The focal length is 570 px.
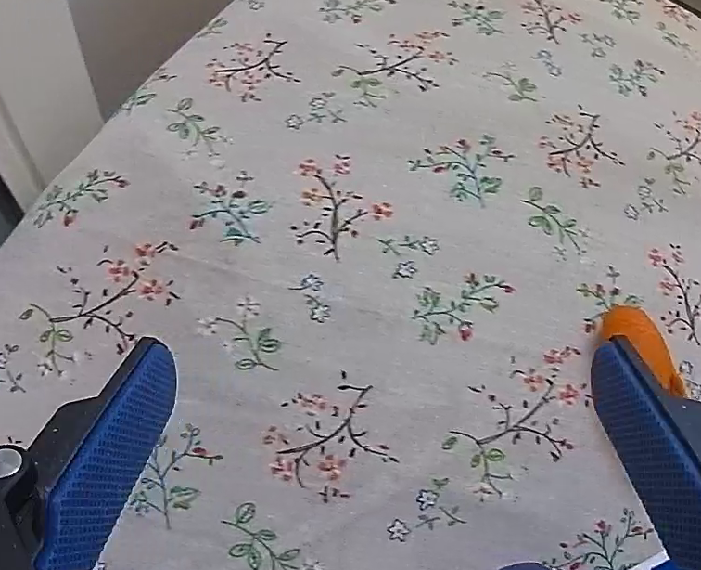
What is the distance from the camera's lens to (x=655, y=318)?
28.0cm

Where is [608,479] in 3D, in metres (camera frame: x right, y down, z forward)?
(0.120, 0.097, 0.243)

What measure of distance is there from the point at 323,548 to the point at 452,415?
8.2 centimetres

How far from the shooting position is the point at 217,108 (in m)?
0.306

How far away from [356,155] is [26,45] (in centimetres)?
18.4

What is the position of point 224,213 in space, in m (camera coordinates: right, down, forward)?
(-0.062, -0.034, 0.277)

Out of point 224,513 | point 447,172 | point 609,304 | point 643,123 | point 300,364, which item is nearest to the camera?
point 224,513

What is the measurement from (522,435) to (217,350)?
5.62 inches

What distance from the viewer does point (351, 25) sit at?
1.134 ft

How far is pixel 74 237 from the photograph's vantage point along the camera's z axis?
26.3 cm

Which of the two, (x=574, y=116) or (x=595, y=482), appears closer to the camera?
(x=595, y=482)

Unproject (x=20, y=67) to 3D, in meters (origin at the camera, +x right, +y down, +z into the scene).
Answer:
(-0.163, -0.098, 0.231)

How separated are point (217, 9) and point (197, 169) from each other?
384 mm

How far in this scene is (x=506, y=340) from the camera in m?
0.268

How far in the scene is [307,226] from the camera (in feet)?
0.924

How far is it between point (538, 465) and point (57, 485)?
0.718ft

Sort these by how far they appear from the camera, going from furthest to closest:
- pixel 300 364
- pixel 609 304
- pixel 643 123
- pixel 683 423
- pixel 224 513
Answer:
pixel 643 123
pixel 609 304
pixel 300 364
pixel 224 513
pixel 683 423

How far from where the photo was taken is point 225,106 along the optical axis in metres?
0.307

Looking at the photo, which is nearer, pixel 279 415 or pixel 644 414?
pixel 644 414

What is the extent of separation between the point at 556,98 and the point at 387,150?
0.119m

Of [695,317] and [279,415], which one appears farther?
[695,317]

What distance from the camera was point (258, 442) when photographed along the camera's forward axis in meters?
0.239

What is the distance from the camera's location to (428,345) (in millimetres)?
264
